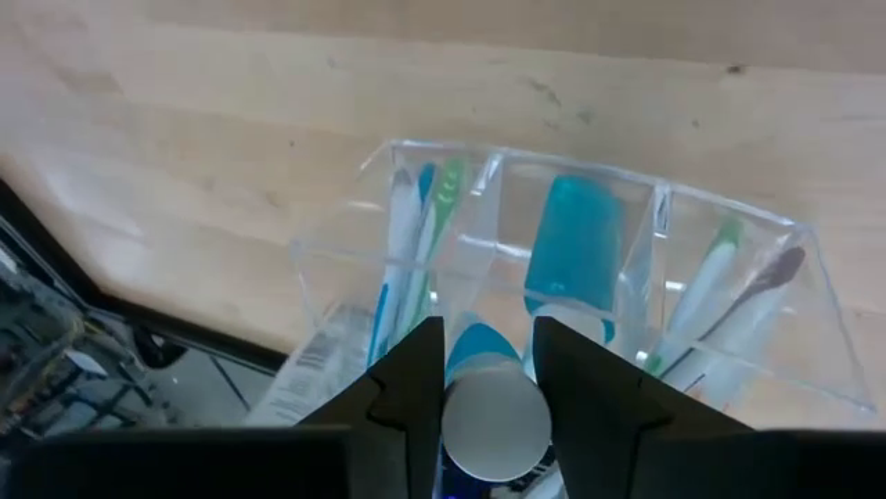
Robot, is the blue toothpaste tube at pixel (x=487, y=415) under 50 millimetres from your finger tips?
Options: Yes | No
Yes
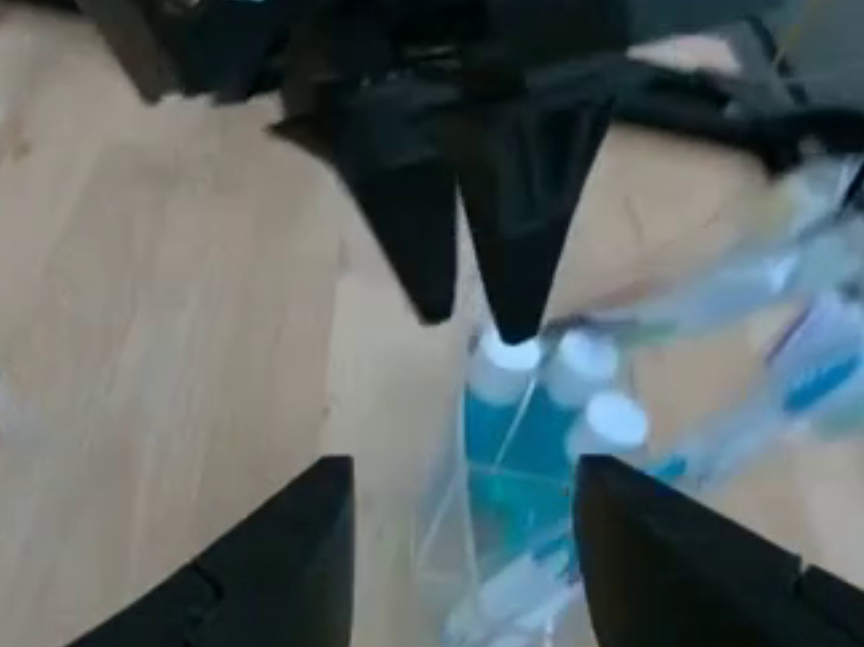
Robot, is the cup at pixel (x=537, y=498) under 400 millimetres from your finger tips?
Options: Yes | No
Yes
